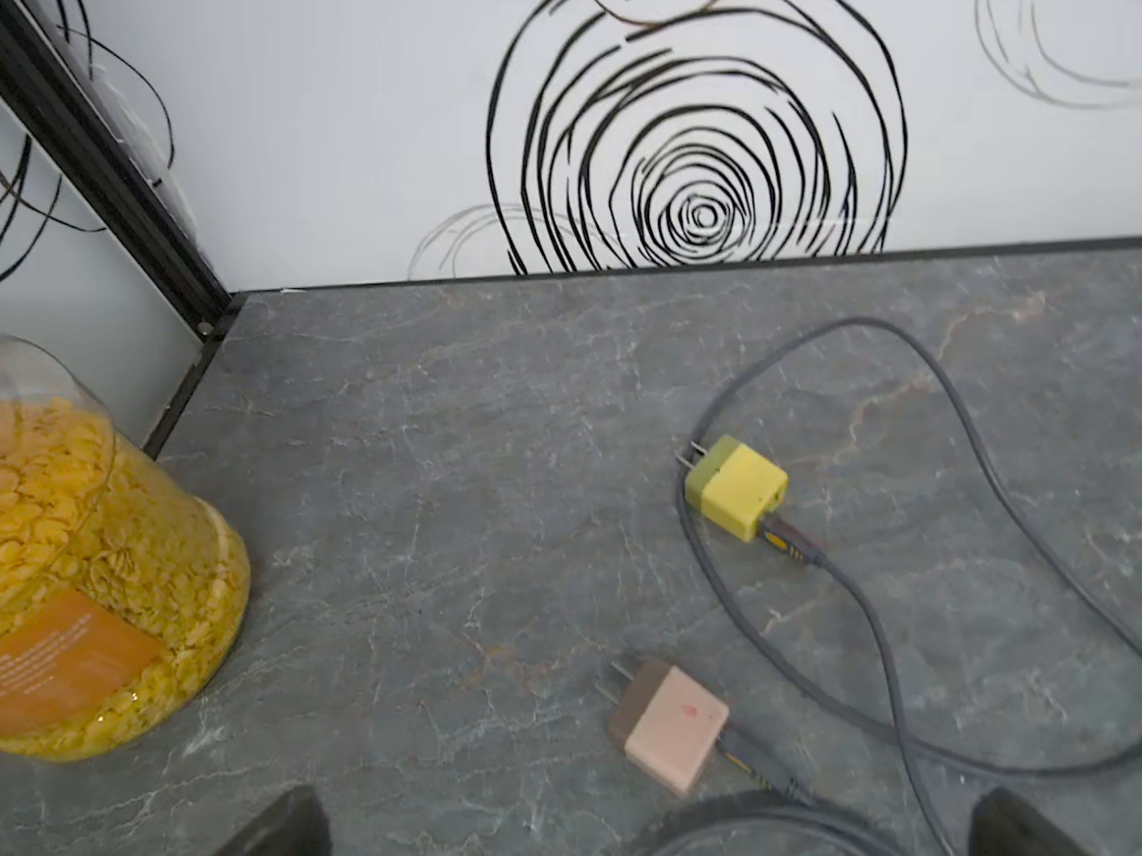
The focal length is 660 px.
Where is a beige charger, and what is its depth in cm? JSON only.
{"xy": [669, 736], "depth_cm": 29.3}
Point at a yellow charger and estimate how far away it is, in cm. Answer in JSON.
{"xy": [733, 490], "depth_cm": 36.5}
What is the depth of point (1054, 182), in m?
0.49
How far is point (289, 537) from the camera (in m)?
0.41
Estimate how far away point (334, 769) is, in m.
0.33
